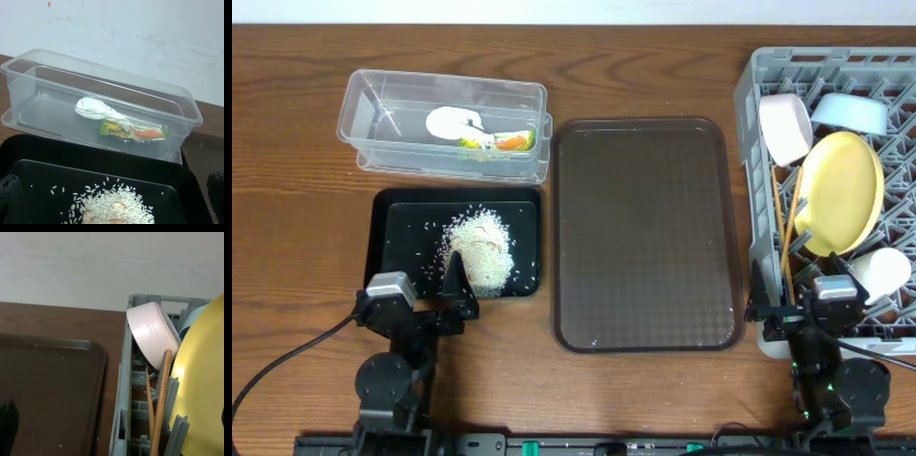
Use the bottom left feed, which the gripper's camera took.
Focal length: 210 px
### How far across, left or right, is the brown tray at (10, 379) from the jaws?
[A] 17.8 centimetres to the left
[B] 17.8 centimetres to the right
A

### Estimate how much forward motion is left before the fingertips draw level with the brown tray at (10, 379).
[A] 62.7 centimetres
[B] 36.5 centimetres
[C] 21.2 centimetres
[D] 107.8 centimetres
C

